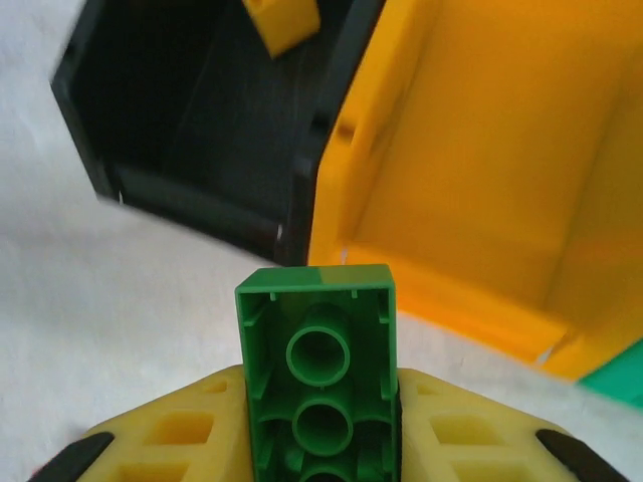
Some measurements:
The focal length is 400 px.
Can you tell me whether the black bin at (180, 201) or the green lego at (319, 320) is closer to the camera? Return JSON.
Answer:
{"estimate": "green lego"}
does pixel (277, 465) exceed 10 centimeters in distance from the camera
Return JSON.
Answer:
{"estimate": false}
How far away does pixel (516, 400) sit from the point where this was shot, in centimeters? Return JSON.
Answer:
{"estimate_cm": 19.2}
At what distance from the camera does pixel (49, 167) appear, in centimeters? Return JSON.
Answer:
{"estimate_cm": 25.0}
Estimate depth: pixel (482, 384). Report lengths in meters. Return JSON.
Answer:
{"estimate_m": 0.195}
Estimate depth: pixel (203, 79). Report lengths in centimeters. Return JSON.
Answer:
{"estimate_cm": 23.4}
